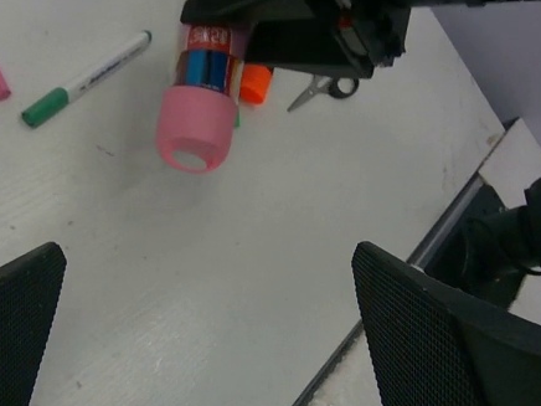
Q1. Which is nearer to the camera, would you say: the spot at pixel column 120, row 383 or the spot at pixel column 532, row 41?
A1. the spot at pixel column 120, row 383

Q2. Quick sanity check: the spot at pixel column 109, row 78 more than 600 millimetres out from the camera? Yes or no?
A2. no

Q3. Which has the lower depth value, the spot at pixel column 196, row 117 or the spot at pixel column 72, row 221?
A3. the spot at pixel column 196, row 117

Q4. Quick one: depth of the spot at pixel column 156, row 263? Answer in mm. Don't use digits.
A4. three hundred eleven millimetres

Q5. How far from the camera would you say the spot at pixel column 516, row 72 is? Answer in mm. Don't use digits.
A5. seven hundred ten millimetres

